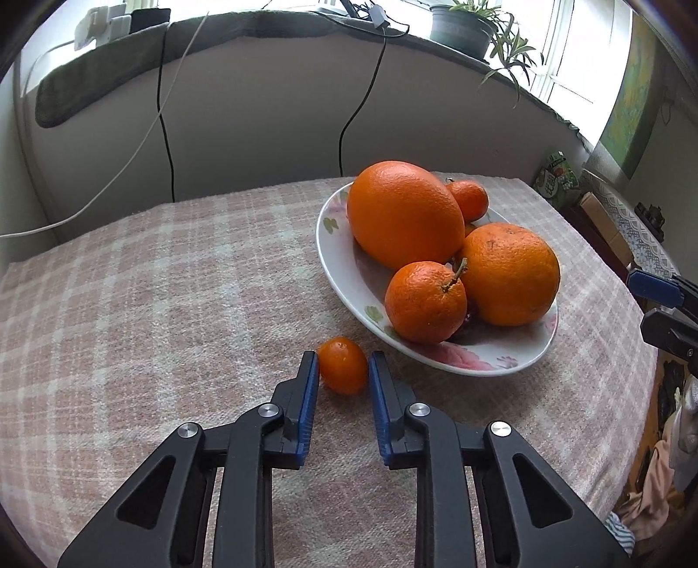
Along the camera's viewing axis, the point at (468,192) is 17.9 centimeters out.
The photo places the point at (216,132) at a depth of 26.7 centimeters.
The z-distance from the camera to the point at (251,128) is 28.5 centimeters.
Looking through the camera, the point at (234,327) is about 14.1 centimeters away.
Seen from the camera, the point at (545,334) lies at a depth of 13.1 centimeters.
